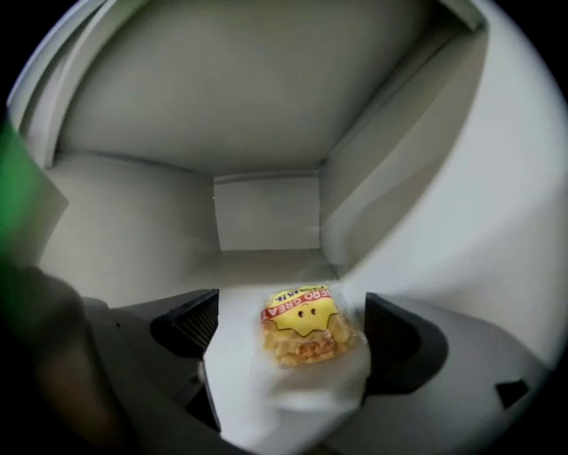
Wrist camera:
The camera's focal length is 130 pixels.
Q1. What's the camera's distance to the spot at pixel 203,197? Give it in metres.
A1. 0.300

Q2. What's the camera's distance to the spot at pixel 374,117? Give it in metres.
A2. 0.079

Q3. What's the camera's distance to the spot at pixel 310,179? Give it in metres.
A3. 0.322

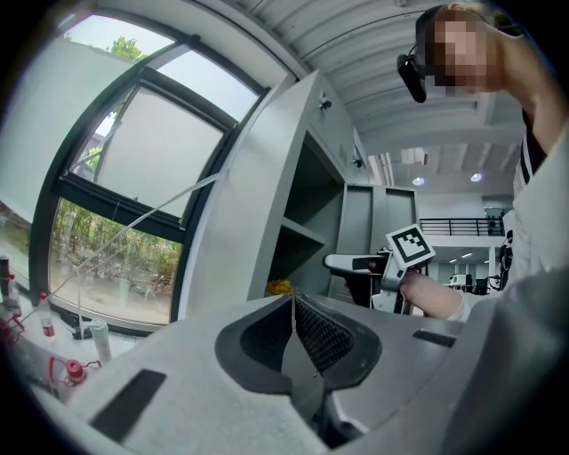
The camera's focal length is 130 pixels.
Q4. What's the camera's distance to the yellow packet near 277,287? Give it in metres.
A4. 0.405

Q5. What's the camera's distance to the spot at pixel 372,132? Give it in metres.
A5. 1.467

Q6. What's the camera's distance to the spot at pixel 309,331? Give it in metres.
A6. 0.082

